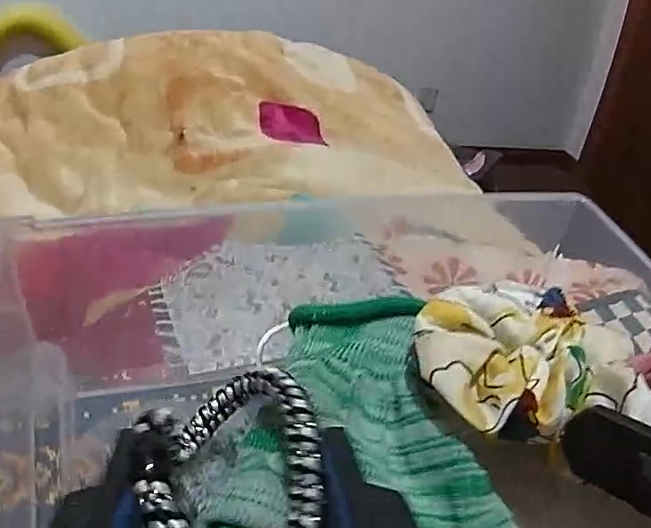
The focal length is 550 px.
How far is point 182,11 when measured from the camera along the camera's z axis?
1321 millimetres

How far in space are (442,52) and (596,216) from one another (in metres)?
1.690

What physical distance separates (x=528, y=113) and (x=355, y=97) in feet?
5.267

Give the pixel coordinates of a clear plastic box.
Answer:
(21,301)

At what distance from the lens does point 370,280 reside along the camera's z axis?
22.4cm

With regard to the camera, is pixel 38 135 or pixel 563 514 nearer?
pixel 563 514

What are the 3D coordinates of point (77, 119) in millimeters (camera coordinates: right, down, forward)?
(-289, -178, 592)

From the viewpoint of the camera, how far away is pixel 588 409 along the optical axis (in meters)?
0.115

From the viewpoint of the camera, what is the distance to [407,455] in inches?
5.02

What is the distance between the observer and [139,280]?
185 mm

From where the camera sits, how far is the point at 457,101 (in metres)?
1.909

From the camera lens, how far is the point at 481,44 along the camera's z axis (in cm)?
179.4

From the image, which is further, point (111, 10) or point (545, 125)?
point (545, 125)

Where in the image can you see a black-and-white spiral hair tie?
(234,490)

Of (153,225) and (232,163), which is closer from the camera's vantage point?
(153,225)

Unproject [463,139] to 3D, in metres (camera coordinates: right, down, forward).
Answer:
(0.539, -0.477, 2.039)

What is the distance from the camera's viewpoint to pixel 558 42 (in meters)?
1.921

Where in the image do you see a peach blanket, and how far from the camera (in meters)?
(164, 122), 0.624 meters

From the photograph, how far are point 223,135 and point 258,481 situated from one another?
54.8 cm

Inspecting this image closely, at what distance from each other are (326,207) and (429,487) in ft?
0.355
